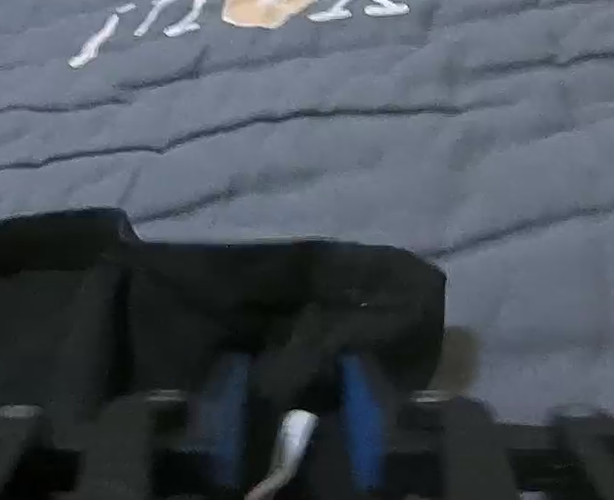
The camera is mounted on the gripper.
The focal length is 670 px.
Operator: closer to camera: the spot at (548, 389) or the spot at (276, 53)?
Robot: spot at (548, 389)
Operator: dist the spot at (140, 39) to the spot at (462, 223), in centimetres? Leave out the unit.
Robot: 23.9
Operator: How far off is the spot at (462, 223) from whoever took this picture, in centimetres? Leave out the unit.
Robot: 23.6
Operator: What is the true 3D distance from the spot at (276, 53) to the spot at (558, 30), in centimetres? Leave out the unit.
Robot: 14.5
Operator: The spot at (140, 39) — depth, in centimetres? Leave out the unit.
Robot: 37.8
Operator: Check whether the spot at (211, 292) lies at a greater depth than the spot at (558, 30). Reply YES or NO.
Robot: NO.
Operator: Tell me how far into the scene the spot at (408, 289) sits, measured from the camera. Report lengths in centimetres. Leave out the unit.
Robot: 16.7
